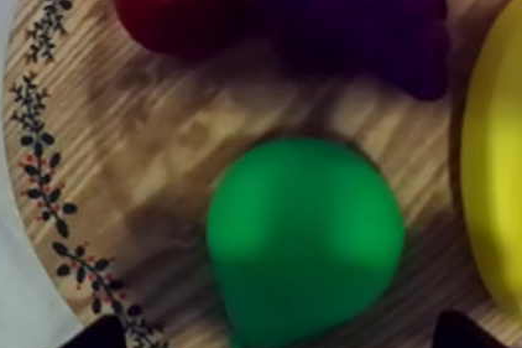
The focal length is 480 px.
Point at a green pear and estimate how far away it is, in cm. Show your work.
Location: (302, 237)
Endpoints: (281, 139), (329, 329)
Apparent size = √((329 - 281)² + (329 - 139)²) = 196 px
Physical size ≈ 6.2 cm
Distance from the camera = focal length · physical size / apparent size = 480 · 6.2 / 196 = 15.2 cm
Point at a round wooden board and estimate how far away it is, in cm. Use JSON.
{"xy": [167, 126], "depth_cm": 19.1}
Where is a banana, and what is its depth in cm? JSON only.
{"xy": [513, 151], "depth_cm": 14.8}
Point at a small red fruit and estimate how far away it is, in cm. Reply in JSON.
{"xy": [172, 15], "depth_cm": 15.0}
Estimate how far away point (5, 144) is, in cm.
19.0
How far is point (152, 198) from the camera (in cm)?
19.4
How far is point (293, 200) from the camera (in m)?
0.14
